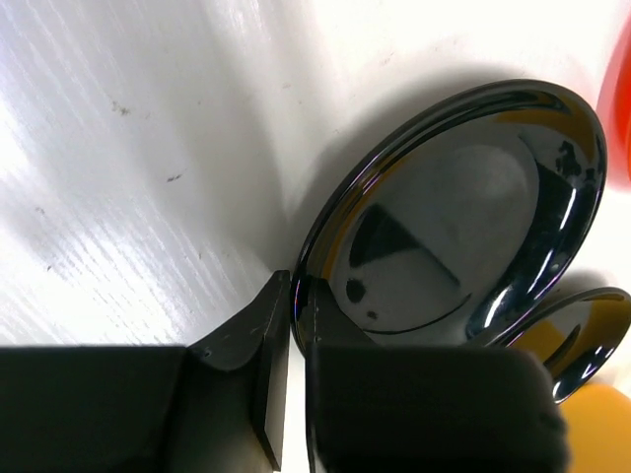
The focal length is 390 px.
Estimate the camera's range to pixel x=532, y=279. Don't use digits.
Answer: Two hundred millimetres.
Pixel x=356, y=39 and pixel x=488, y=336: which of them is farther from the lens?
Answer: Pixel x=488, y=336.
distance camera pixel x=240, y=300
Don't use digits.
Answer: One hundred fifty-one millimetres.
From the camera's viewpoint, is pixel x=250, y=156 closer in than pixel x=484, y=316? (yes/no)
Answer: Yes.
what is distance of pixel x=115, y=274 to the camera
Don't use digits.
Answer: One hundred twenty-six millimetres.
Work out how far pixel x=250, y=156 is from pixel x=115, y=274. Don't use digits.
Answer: Fifty-nine millimetres.
